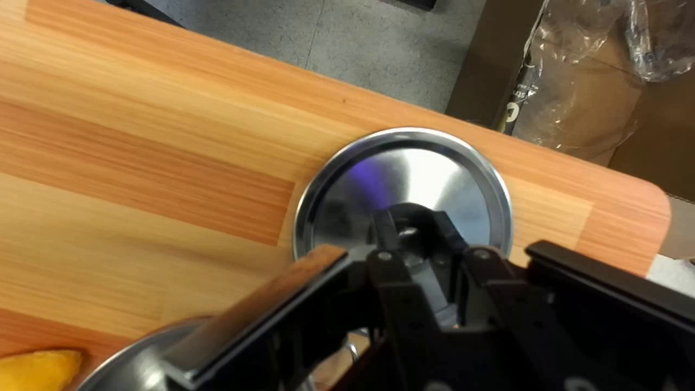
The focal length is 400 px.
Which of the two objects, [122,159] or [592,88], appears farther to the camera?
[592,88]

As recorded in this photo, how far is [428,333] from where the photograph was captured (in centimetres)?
8.5

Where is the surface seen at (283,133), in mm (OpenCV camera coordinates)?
(-27, -27, 169)

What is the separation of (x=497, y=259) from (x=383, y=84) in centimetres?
65.2

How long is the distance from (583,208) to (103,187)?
21.3 centimetres

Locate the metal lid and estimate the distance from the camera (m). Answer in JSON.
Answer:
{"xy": [405, 174], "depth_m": 0.173}

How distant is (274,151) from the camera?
170 mm

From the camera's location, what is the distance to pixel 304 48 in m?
0.71

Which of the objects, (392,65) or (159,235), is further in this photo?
(392,65)

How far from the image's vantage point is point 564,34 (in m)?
0.68

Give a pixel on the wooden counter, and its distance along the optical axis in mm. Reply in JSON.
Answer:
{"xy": [124, 135], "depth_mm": 165}

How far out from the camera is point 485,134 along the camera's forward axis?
0.571ft

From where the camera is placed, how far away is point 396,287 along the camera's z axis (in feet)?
0.34

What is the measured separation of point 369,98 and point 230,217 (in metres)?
0.08

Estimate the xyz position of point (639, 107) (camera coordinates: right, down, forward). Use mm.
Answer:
(516, -158, 706)

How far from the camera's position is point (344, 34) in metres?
0.71

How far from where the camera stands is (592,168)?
7.12 inches

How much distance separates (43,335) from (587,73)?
31.48 inches

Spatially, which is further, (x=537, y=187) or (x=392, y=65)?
(x=392, y=65)

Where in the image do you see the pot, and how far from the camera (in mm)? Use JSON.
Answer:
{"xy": [135, 361], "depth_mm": 169}
